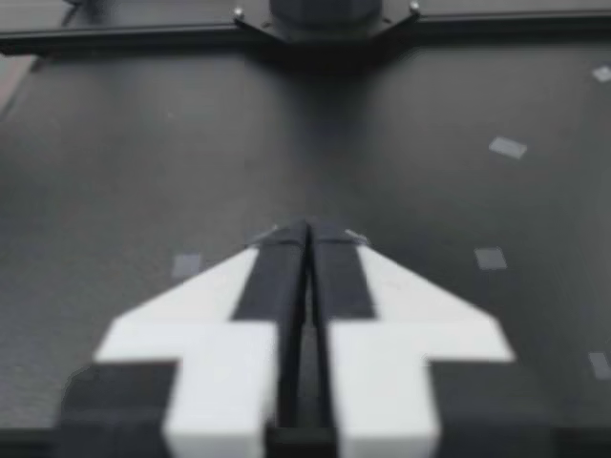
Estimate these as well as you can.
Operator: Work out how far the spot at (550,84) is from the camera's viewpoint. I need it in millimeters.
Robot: Depth: 585 mm.
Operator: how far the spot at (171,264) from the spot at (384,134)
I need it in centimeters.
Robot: It's about 22.5 cm.
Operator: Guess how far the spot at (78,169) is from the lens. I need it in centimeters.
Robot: Somewhere near 52.5 cm.
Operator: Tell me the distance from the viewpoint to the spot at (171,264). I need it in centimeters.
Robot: The depth is 43.7 cm.
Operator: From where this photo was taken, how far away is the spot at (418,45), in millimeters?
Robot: It's 648 mm away.
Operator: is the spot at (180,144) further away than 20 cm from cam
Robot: yep
